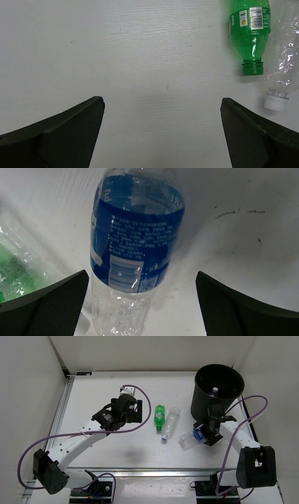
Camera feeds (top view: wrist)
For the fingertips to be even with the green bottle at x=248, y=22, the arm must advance 16.8 cm.
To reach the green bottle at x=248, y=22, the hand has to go right.
